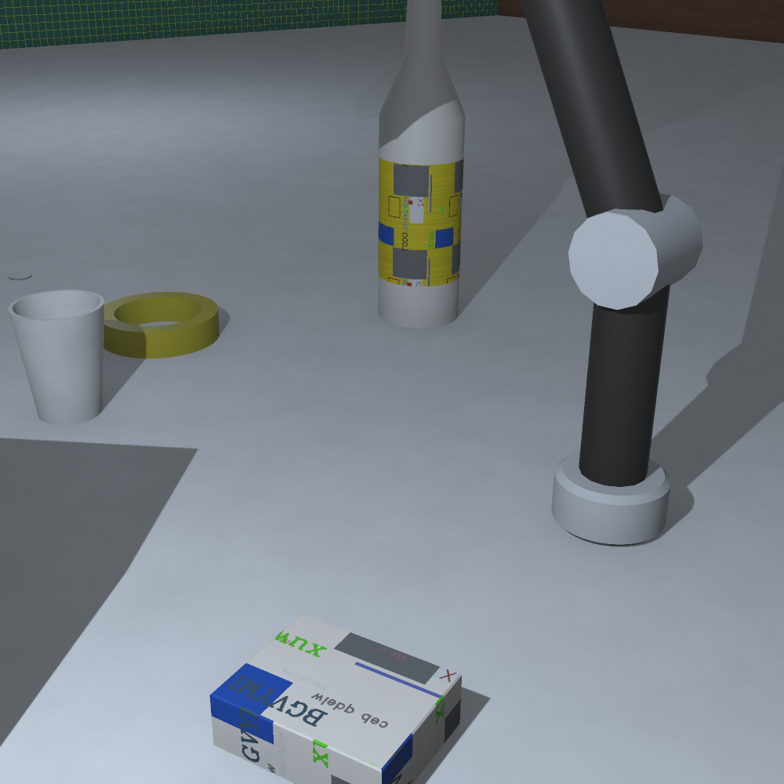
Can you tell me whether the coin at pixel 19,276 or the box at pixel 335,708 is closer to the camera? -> the box
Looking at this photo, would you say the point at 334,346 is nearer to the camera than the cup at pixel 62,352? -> nope
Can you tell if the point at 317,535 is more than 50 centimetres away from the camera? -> yep
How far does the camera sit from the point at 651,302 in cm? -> 58 centimetres
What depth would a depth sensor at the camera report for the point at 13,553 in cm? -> 62 centimetres
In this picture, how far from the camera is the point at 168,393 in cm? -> 83 centimetres
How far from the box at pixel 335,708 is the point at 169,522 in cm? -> 23 centimetres
